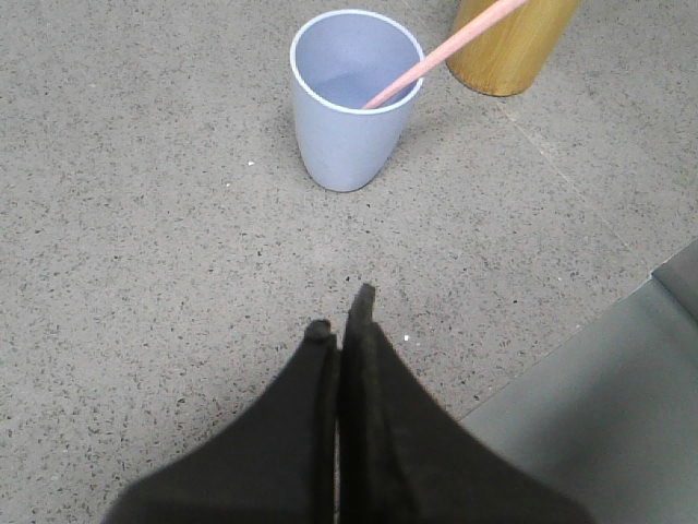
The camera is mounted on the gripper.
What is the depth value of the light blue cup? Approx. 13.8 inches
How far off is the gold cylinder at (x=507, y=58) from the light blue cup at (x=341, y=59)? Approx. 5.6 inches
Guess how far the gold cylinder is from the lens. Approx. 16.2 inches
